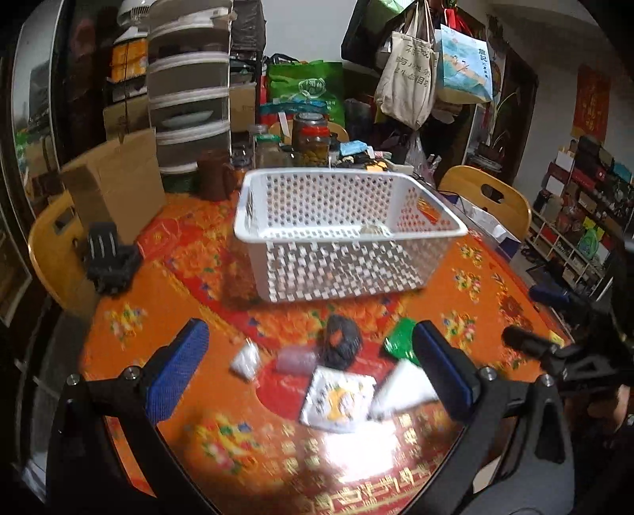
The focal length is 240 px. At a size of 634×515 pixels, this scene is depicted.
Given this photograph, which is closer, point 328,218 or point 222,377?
point 222,377

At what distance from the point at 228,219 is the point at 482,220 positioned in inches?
32.60

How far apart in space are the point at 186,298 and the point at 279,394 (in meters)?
0.198

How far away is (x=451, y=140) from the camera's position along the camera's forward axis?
41.30 inches

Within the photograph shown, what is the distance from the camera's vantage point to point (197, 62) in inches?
16.10

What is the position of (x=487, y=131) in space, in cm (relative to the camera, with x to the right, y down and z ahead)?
(172.0, -115.2, 169.9)

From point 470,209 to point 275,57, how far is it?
1258 millimetres

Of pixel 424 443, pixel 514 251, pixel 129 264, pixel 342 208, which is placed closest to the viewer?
pixel 424 443

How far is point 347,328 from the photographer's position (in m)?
0.262

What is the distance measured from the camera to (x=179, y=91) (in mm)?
443

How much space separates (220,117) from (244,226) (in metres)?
0.501

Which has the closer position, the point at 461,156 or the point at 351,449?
the point at 351,449

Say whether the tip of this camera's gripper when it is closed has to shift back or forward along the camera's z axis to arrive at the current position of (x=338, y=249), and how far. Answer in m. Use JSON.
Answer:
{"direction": "forward", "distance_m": 0.133}

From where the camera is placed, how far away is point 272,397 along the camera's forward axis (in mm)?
230

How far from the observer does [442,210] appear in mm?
339

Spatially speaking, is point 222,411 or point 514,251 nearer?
point 222,411

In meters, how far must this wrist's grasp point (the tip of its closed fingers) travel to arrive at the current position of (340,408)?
0.154

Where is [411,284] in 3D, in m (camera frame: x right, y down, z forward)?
(0.152, 0.052, 0.344)

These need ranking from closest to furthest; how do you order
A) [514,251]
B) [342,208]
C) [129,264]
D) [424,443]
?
1. [424,443]
2. [129,264]
3. [342,208]
4. [514,251]

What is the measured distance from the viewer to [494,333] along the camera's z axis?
297mm

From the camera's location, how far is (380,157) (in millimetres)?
817

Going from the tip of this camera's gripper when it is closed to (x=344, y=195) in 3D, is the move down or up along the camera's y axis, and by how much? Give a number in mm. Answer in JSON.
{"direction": "up", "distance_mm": 138}

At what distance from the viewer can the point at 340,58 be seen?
113.2 cm

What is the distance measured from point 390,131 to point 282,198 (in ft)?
2.930

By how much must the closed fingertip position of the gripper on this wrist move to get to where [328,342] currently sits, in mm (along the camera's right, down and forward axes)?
(20, 66, 122)

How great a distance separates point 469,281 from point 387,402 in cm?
30.6

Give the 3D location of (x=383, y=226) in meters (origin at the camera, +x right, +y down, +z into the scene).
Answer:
(0.154, -0.050, 0.496)
